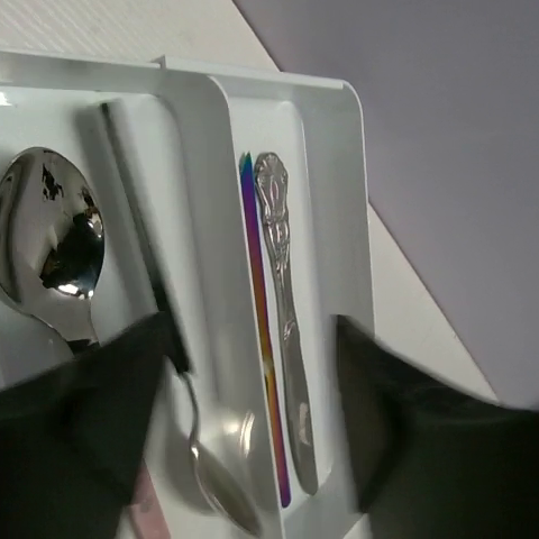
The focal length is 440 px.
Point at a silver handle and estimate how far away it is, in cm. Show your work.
Pixel: (291, 338)
Edge pixels: (267, 152), (299, 480)
Size in pixels = √((299 − 267)² + (480 − 152)²) = 330 px
Physical size ≈ 21.2 cm
Depth = focal length × physical size ÷ size in pixels = 440 × 21.2 ÷ 330 = 28.3 cm
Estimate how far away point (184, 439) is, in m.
0.213
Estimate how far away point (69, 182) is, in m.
0.149
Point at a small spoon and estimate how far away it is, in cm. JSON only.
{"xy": [211, 477], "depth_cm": 21.1}
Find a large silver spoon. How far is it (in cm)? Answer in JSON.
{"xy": [43, 241], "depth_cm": 14.7}
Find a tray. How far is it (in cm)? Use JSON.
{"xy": [194, 124], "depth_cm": 19.7}
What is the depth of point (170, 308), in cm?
20.2
